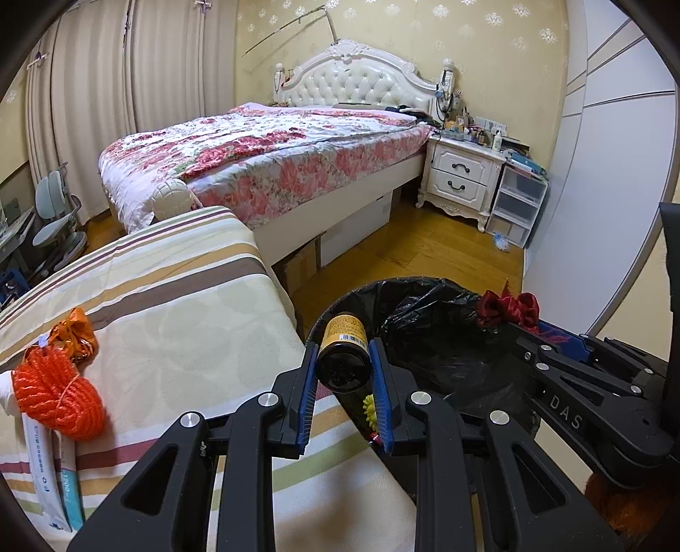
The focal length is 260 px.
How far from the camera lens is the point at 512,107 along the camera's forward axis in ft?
4.211

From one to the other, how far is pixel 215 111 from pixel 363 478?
3.343m

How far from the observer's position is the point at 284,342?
7.00 inches

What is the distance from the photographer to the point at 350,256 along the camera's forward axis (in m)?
1.320

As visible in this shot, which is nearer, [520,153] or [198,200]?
[198,200]

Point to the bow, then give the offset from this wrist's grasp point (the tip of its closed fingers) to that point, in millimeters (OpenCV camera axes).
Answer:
(508, 308), offset (114, -19, 23)

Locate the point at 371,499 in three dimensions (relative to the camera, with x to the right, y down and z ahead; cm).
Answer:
(1.5, 11.3, 10.3)

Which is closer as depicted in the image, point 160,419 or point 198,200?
point 160,419

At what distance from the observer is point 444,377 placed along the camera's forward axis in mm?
330

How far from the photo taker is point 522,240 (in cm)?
147.4

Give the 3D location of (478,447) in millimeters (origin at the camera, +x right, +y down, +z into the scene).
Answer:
(42, 50, 61)

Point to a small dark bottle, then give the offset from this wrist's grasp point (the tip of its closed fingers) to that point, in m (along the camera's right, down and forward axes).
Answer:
(343, 357), offset (0.000, -0.005, -0.025)

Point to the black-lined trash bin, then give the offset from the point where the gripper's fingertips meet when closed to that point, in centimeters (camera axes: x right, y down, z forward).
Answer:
(361, 293), offset (2.3, -2.5, 18.9)

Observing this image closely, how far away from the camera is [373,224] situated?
57.25 inches

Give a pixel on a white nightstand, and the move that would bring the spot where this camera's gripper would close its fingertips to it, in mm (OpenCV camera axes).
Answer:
[461,178], offset (778, -738, 1358)

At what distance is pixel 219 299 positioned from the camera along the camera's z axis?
0.204 metres

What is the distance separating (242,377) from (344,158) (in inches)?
36.94

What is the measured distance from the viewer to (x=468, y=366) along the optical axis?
12.62 inches

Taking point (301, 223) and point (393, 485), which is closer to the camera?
point (393, 485)

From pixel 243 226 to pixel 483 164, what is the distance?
63.20 inches

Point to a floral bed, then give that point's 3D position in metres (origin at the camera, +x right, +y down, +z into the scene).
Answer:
(264, 149), at (-0.229, -0.395, 0.656)

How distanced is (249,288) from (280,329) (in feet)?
0.180

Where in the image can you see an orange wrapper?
[75,333]
